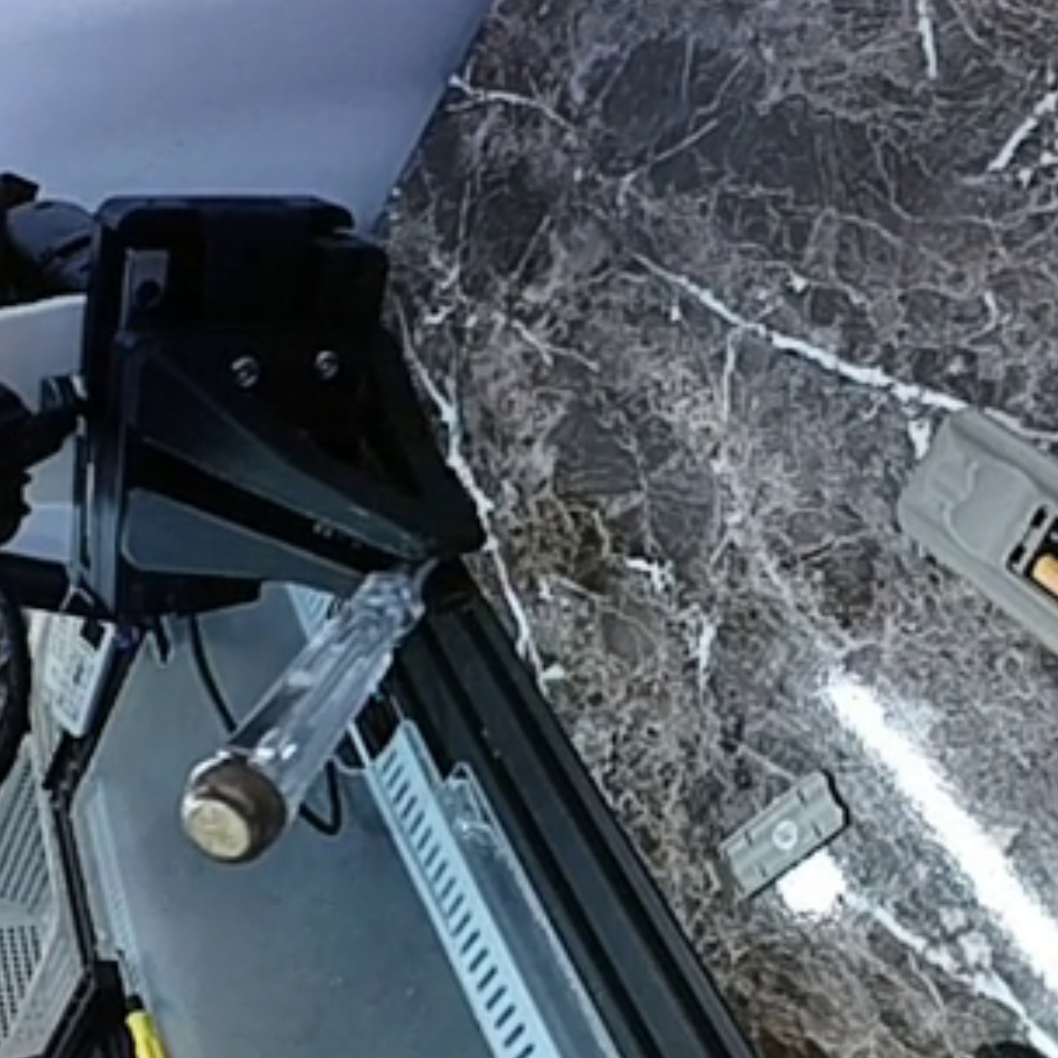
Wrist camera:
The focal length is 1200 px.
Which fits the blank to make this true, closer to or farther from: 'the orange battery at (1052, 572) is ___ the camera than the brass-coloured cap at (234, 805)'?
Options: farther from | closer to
farther from
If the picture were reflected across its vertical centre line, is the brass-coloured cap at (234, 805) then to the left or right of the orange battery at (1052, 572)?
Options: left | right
right
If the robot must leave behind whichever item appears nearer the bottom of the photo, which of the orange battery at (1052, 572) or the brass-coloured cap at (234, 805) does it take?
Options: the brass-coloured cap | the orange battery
the orange battery
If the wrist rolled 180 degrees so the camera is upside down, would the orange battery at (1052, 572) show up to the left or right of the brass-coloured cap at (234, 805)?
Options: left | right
left
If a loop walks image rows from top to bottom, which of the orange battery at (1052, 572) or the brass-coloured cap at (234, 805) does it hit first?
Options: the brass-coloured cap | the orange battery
the orange battery
